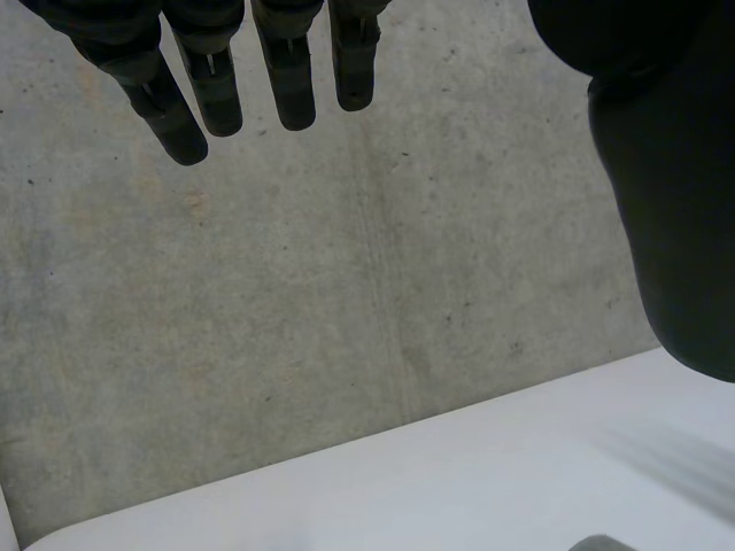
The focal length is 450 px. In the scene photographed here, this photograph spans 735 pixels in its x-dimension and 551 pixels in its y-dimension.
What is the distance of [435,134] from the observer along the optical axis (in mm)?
715

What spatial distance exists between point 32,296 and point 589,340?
2.870ft

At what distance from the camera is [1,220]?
22.86 inches

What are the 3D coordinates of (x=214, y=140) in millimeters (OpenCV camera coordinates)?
(-219, -197, 636)

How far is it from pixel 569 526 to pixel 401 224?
0.451 meters

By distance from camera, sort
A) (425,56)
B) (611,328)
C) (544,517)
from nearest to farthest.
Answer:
1. (544,517)
2. (425,56)
3. (611,328)

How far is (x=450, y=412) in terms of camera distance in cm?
74.1

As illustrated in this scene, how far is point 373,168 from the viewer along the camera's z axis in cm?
69.4

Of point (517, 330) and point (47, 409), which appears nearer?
point (47, 409)

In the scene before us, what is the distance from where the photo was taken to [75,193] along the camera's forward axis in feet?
1.964

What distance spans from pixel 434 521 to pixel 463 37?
696mm

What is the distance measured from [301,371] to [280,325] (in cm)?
7.8

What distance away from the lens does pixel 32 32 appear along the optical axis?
57.6cm

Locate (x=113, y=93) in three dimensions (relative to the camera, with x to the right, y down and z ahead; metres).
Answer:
(-0.344, -0.250, 0.601)

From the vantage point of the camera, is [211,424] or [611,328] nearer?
[211,424]

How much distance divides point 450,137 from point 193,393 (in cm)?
55.5

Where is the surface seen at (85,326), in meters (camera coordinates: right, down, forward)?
(-0.387, 0.065, 0.611)

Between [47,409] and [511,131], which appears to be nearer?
[47,409]

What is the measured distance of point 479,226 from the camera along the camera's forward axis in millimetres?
742

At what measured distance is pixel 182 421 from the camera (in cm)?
64.9

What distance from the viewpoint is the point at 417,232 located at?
2.353 feet

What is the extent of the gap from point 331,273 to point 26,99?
460mm

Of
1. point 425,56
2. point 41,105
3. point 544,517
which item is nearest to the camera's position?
point 544,517
